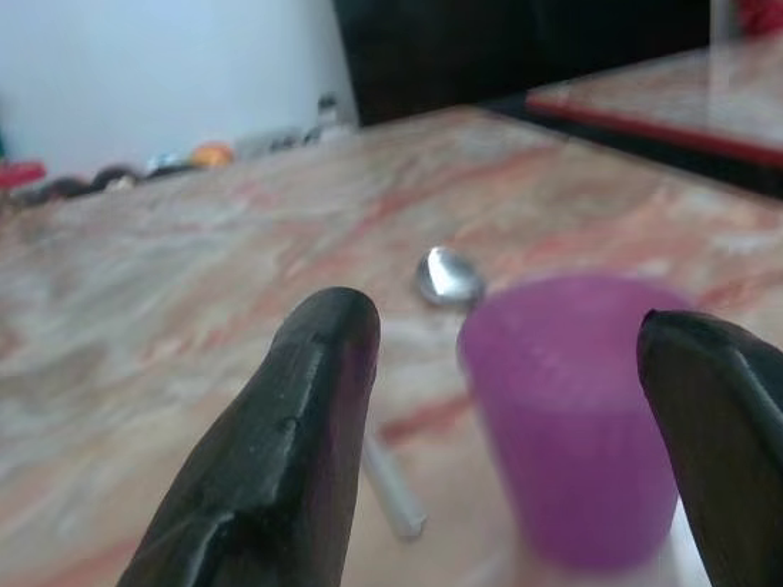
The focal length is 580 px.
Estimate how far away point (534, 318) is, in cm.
20.4
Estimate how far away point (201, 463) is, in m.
0.062
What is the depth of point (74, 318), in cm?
45.9
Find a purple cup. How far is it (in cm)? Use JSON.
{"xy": [566, 493], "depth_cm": 17.2}
